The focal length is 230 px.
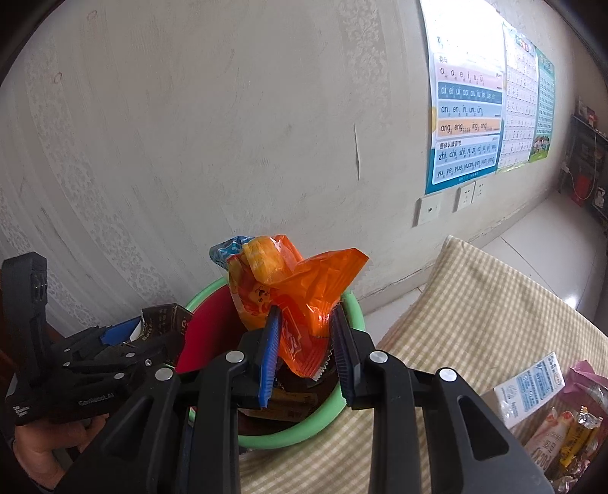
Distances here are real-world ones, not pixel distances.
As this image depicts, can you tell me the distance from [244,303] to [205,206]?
275 mm

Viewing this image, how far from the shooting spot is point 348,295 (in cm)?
24.4

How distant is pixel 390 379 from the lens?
0.205ft

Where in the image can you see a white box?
(528,391)

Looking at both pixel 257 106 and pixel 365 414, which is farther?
pixel 257 106

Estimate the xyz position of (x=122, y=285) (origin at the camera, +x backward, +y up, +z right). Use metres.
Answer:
(-0.385, -0.063, -0.390)

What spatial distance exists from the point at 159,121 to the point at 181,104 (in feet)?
0.131

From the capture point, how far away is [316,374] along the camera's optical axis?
121 mm

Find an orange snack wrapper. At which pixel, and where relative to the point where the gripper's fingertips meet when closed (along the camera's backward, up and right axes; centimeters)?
(300,288), offset (1.2, 2.0, -0.3)

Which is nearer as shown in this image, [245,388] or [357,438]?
[245,388]

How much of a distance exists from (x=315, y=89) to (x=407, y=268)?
1.937 ft

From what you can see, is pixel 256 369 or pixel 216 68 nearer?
pixel 256 369

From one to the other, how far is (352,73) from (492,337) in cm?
43.2

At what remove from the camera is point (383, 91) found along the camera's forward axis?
0.321 metres

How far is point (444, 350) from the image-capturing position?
214 millimetres

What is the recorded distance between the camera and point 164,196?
321mm

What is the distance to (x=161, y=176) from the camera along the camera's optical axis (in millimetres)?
299

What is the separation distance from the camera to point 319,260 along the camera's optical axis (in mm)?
119

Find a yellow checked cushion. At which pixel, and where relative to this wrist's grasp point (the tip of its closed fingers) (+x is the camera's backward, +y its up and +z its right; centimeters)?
[486, 311], offset (-10.0, -3.5, 23.5)

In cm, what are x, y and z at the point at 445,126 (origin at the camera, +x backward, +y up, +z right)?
(-40.4, 29.7, 32.3)
